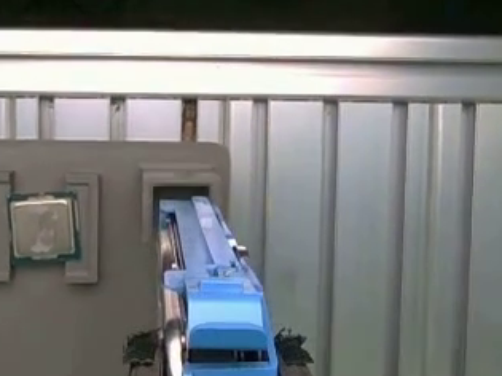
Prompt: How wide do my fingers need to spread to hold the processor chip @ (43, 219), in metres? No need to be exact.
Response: I'd put it at 0.03m.

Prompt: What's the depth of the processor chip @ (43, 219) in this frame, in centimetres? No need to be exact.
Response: 33cm or so.

